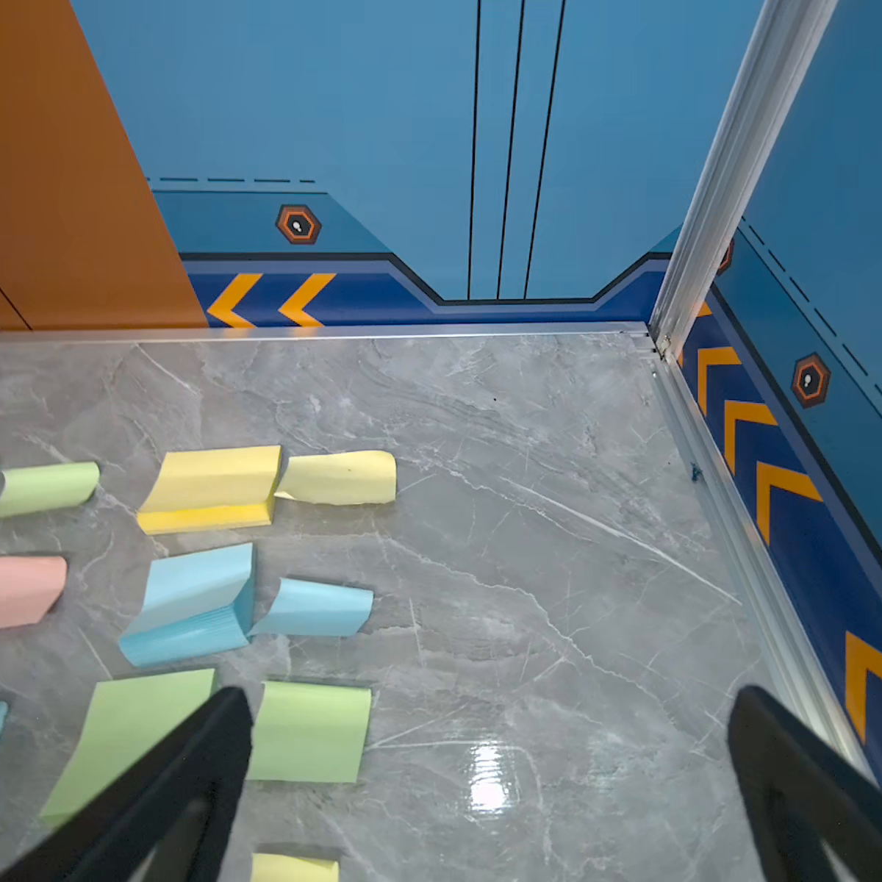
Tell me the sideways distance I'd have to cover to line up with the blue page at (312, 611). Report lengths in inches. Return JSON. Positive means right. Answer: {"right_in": -5.7}
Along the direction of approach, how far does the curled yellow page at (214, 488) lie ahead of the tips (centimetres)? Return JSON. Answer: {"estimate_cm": 30.8}
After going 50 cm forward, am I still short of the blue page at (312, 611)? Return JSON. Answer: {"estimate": false}
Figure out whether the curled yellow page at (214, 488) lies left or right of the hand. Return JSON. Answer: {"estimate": "left"}
